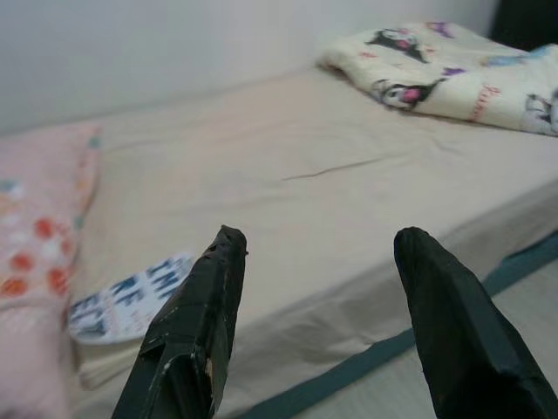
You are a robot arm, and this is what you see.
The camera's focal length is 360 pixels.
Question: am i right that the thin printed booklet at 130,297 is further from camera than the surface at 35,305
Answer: yes

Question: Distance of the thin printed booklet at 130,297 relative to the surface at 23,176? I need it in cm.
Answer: 29.0 centimetres

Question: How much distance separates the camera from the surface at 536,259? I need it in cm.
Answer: Roughly 95.4 centimetres.

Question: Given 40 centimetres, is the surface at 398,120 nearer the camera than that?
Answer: no

